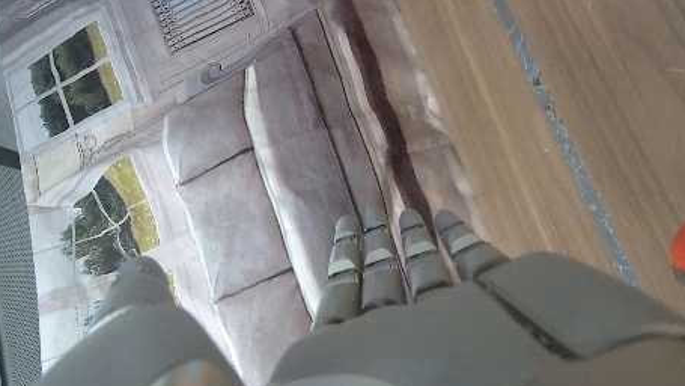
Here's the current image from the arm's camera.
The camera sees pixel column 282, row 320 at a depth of 49.1 cm.
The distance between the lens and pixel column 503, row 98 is 34.8 cm.
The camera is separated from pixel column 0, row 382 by 109.1 cm.
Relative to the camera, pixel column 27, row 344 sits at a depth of 119.3 cm.
